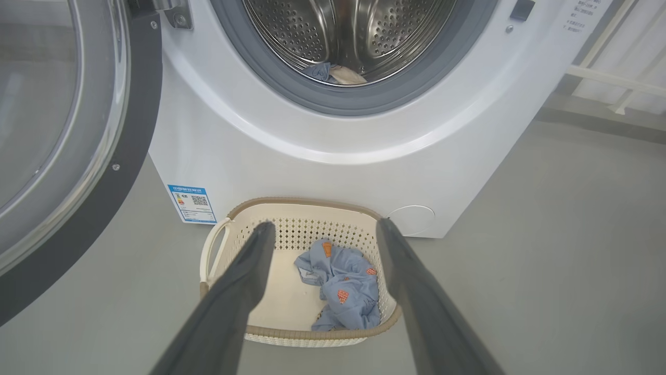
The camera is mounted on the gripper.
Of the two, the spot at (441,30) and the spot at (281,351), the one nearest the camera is the spot at (441,30).
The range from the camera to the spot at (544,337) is 45.8 cm.
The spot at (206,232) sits 53.4 cm from the camera.
